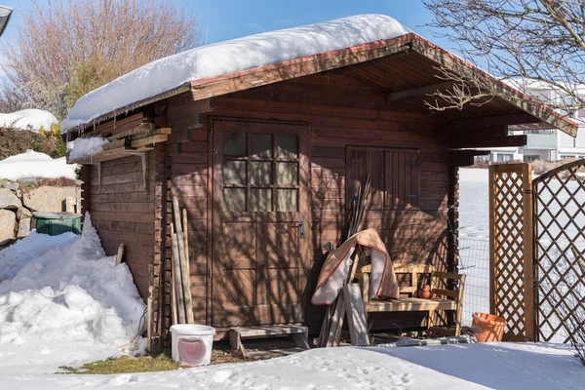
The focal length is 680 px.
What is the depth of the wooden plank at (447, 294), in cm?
828.1
